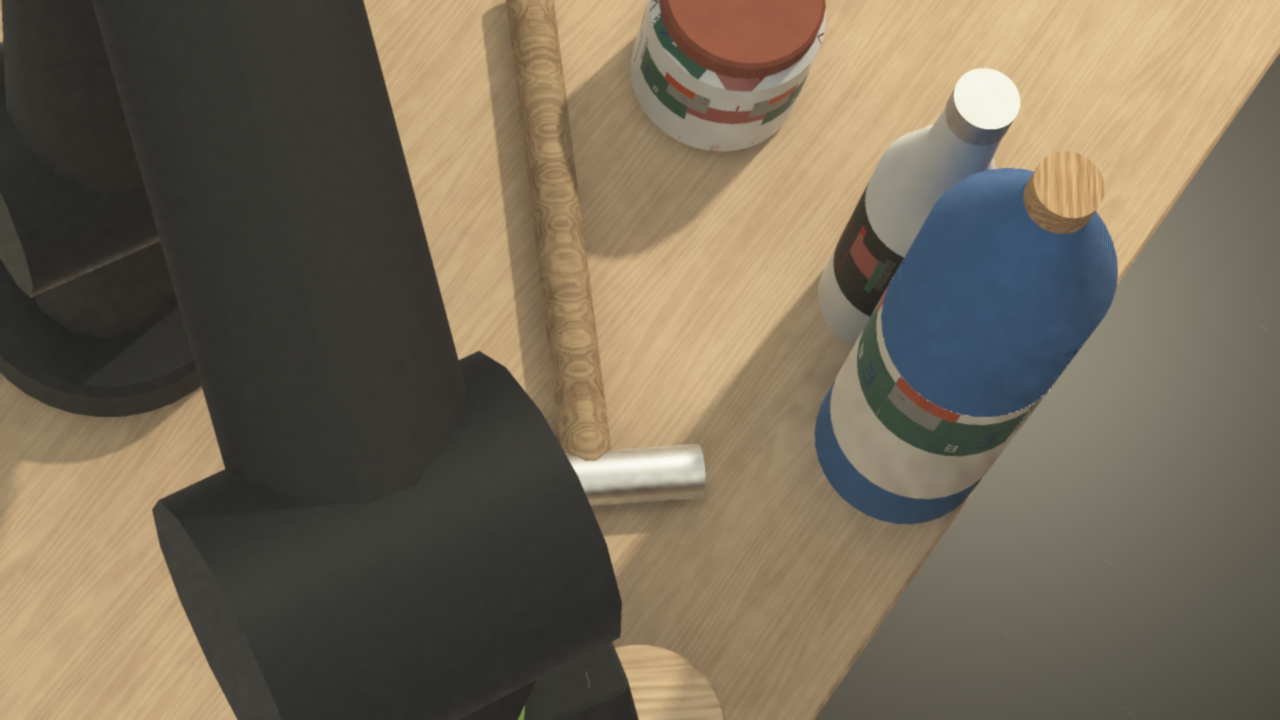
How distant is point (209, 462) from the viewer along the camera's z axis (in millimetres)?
1452

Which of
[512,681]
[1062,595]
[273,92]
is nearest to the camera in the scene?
[273,92]

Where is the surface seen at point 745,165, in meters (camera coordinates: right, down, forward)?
(0.055, -0.101, 1.552)

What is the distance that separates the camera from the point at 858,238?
1.443 meters

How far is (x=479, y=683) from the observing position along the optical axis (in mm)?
939

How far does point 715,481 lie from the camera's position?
1486mm

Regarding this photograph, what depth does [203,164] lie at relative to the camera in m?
0.899

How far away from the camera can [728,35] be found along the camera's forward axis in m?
1.470

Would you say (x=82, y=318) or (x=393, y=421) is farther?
(x=82, y=318)

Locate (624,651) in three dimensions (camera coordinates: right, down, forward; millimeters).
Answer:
(-7, 131, 1338)

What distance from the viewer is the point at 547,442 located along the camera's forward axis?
0.935 meters

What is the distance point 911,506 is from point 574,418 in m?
0.171

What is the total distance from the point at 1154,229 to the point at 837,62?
18.9 centimetres

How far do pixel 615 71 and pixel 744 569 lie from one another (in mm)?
277

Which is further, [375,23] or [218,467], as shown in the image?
[375,23]

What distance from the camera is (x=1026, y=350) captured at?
1.276 m

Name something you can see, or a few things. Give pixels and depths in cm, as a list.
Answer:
- hammer (573, 286): 148.6 cm

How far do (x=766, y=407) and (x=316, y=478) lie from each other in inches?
23.94
